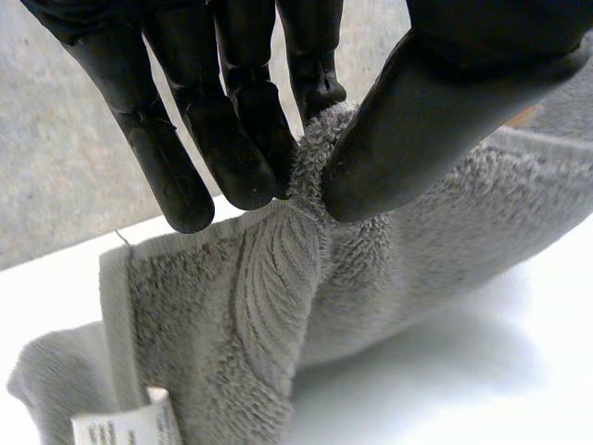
the surface at 80,269 camera depth	54.1 centimetres.
nearest to cam (the surface at 17,69|the surface at 358,42)	The surface at 17,69.
the surface at 5,184 observed depth	55.0 centimetres.
Euclidean the surface at 119,204–the surface at 358,42	73.3 centimetres.
direct distance the surface at 80,269–the surface at 5,184	17.7 centimetres.
deeper object, the surface at 119,204 vs the surface at 393,37	The surface at 393,37.
dist the surface at 393,37 to the surface at 17,69	92.8 centimetres.
depth at the surface at 87,113	60.1 centimetres.
